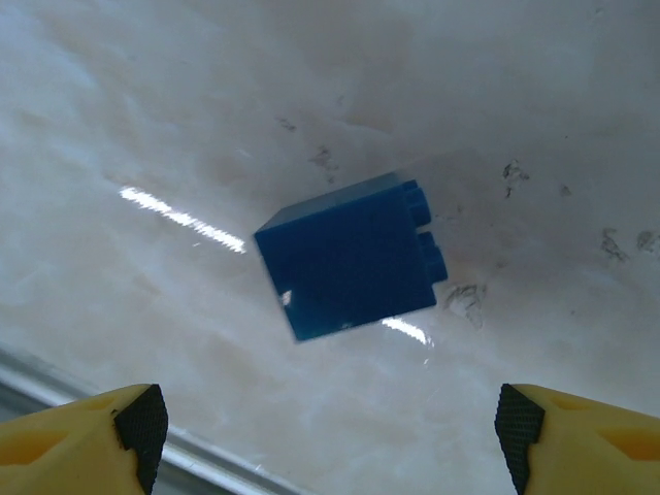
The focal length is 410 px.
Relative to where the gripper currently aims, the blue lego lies 0.2 inches to the right and 1.1 inches up.
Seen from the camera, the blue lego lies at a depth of 3.9 inches.
